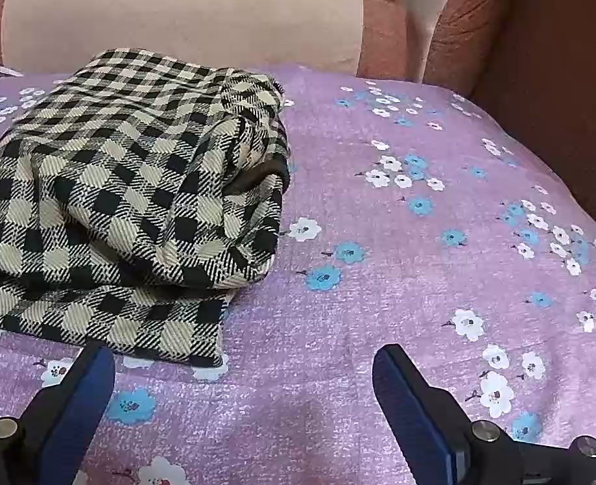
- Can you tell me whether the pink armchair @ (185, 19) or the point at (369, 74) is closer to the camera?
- the pink armchair @ (185, 19)
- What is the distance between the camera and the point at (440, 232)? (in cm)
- 29.4 cm
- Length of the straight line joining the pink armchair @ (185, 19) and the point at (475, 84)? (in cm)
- 54.2 cm
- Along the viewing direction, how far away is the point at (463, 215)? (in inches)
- 12.5 in
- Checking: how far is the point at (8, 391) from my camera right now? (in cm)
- 14.0 cm
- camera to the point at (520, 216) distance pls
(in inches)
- 13.1 in
